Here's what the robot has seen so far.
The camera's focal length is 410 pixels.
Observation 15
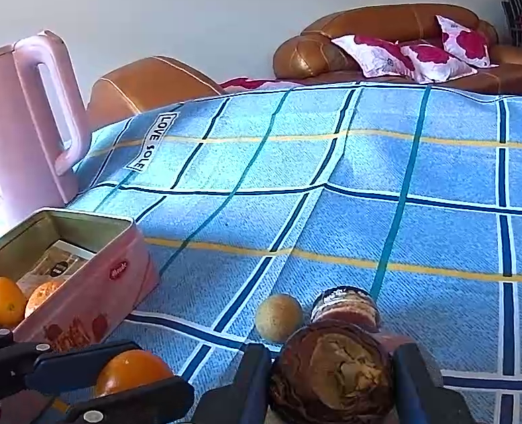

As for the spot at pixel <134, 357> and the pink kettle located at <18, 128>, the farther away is the pink kettle located at <18, 128>.
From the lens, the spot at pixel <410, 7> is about 267.2 cm away.
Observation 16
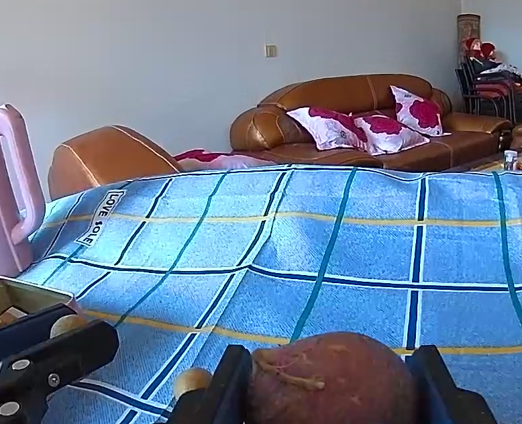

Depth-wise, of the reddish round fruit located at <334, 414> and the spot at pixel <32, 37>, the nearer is the reddish round fruit located at <334, 414>.
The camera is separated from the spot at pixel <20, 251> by 47.5 cm.
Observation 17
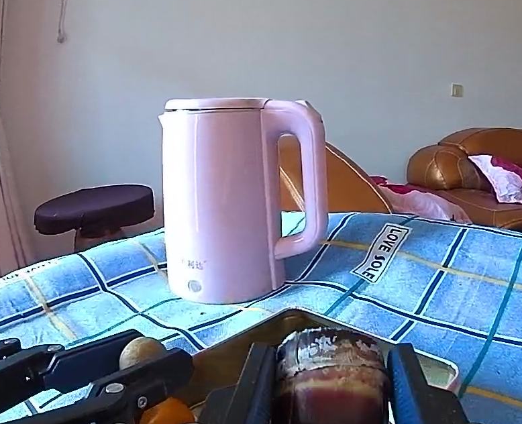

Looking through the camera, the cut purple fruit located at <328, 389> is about 9.7 cm away.
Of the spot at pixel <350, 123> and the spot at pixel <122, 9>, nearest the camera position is the spot at pixel <122, 9>.
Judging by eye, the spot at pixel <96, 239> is 181.1 cm from the camera.
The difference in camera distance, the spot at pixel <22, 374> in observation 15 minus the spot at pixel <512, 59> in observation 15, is -246.9 cm.
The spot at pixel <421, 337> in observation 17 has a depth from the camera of 33.7 cm.
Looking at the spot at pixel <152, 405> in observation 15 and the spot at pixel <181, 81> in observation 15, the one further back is the spot at pixel <181, 81> in observation 15.
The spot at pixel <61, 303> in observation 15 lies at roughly 21.4 cm from the camera.
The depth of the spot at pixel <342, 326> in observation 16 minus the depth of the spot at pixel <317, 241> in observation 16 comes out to -9.6 cm.
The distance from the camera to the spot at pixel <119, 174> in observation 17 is 224.8 cm.
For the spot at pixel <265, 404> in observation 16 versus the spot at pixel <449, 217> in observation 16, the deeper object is the spot at pixel <449, 217> in observation 16.
